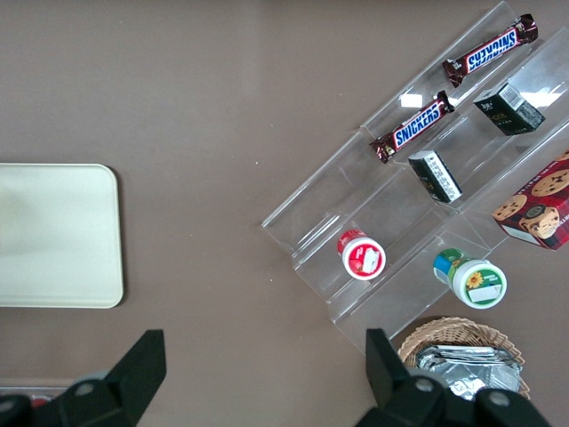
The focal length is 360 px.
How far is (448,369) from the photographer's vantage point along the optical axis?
23.28 inches

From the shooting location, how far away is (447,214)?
557 millimetres

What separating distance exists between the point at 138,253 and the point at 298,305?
30.0 centimetres

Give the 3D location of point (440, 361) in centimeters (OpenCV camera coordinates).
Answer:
(25.0, 25.1, 59.0)

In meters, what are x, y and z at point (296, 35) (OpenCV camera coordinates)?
(0.010, -0.283, 0.569)

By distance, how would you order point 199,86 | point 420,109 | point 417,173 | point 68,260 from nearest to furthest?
point 417,173 < point 420,109 < point 199,86 < point 68,260

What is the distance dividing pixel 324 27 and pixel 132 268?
1.724ft

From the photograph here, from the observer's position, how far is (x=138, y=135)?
0.600 meters

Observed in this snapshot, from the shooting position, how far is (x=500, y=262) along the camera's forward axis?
61.7 centimetres

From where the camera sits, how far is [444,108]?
499 mm

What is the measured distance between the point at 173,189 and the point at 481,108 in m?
0.487

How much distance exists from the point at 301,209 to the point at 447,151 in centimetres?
25.9

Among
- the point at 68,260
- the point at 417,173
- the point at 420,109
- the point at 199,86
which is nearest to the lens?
the point at 417,173

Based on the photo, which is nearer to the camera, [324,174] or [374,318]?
[374,318]

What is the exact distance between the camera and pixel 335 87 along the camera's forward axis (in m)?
0.581

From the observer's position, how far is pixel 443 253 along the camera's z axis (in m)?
0.438

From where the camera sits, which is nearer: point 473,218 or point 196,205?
point 473,218

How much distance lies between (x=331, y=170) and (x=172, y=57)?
0.318m

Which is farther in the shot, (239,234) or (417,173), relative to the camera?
(239,234)

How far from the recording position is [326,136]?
59.3cm

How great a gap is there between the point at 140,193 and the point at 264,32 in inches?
13.41

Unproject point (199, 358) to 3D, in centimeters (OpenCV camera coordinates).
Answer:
(-16.7, 27.4, 65.6)

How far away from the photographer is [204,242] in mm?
623
